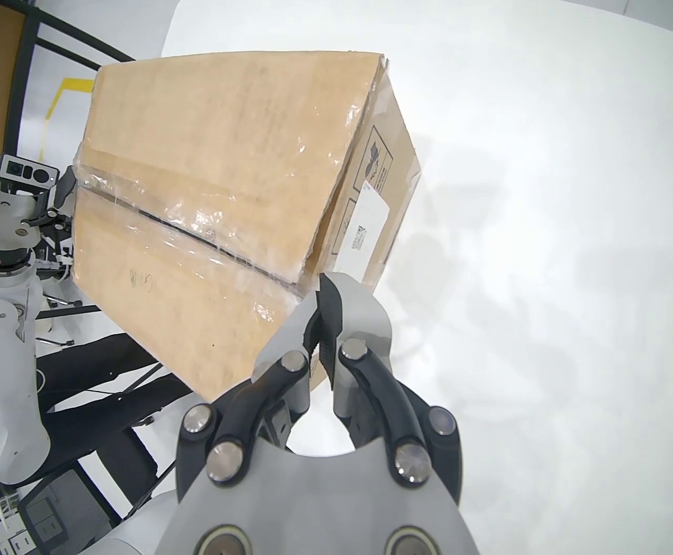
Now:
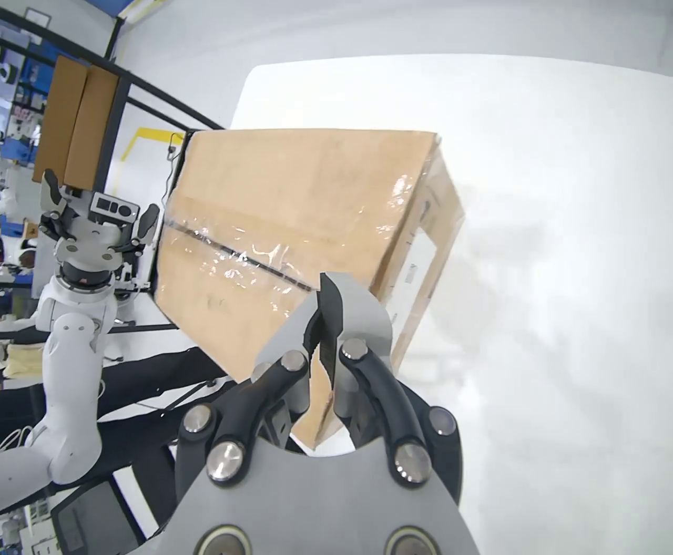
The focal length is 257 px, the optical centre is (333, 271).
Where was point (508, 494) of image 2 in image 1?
hidden
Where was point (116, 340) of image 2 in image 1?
[63, 323]
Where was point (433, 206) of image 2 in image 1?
[382, 155]
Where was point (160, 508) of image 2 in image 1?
[132, 488]
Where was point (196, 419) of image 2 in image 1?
on the gripper
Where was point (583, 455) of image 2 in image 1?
[532, 412]
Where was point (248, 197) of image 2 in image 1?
[160, 148]
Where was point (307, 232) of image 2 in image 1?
[231, 189]
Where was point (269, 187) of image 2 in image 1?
[185, 133]
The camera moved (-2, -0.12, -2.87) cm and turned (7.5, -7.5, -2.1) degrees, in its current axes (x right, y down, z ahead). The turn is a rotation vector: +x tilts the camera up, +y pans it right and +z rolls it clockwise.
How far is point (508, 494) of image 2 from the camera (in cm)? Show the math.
In image 1: hidden, so can't triangulate
Estimated depth ≈ 25.1 cm
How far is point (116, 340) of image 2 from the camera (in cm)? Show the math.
In image 1: (63, 323)
Lens distortion: too large to triangulate
Estimated depth ≈ 176.8 cm
